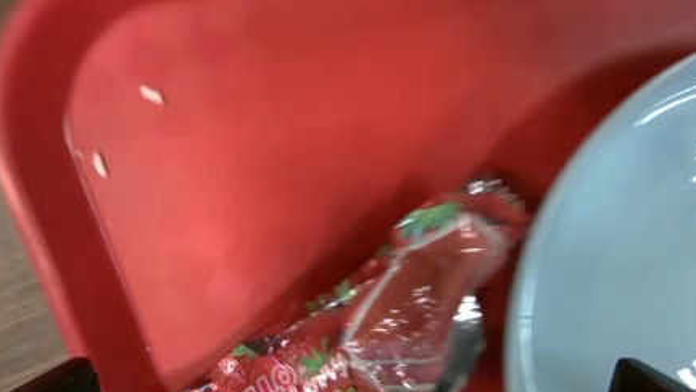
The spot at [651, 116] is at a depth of 16 centimetres.
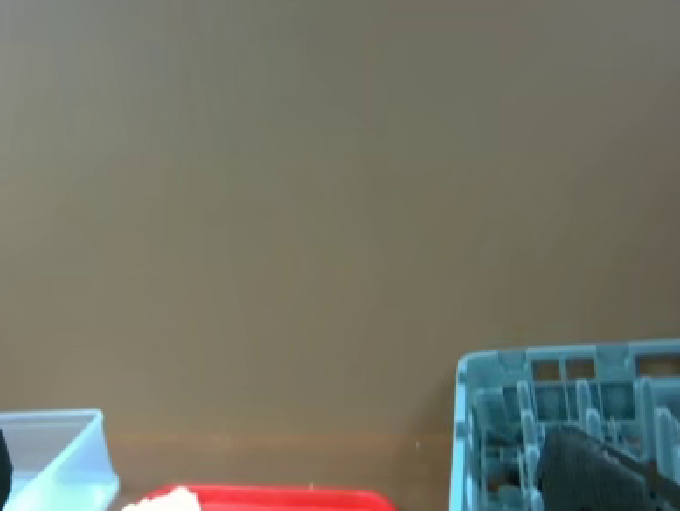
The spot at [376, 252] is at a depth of 64 centimetres.
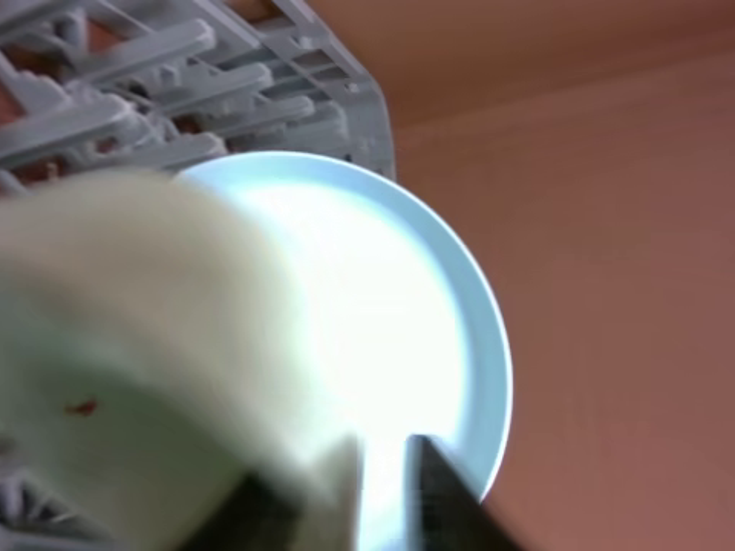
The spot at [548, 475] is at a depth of 55 centimetres.
